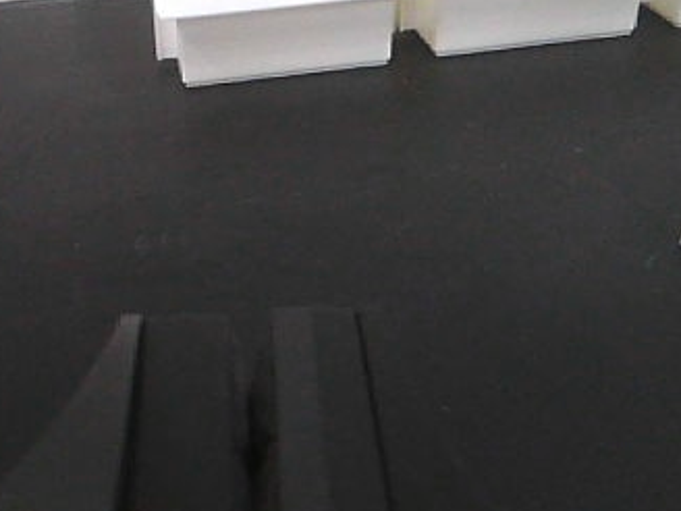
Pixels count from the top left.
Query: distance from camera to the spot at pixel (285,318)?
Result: Looks like 4 in.
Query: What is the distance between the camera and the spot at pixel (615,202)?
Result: It's about 19 in away.
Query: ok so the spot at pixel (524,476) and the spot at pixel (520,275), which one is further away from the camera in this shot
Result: The more distant is the spot at pixel (520,275).
